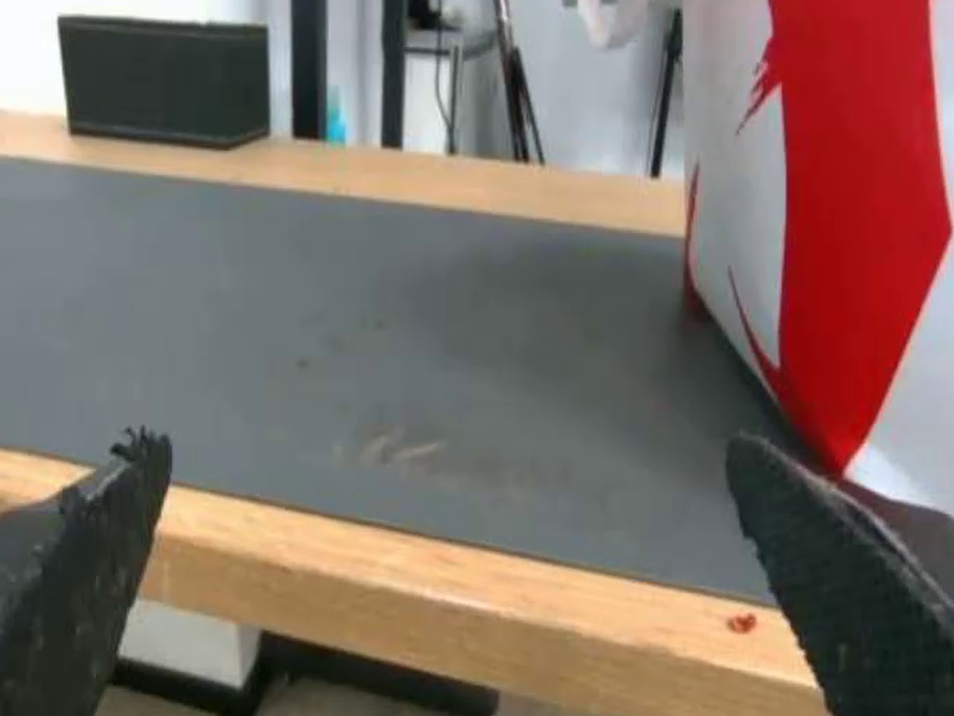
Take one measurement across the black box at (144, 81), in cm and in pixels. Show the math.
True size ≈ 22.4 cm
Opposite edges: (63, 77), (266, 88)
Size in the image = √((266 - 63)² + (88 - 77)²) = 203 px
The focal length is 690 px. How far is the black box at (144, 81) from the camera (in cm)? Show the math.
Depth = focal length × true size / size in the image = 690 × 22.4 / 203 = 76.1 cm
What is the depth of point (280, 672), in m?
1.28
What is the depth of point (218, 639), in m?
1.19
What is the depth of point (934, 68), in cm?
20.9
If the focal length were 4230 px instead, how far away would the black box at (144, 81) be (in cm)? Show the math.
Depth = focal length × true size / size in the image = 4230 × 22.4 / 203 = 466.8 cm
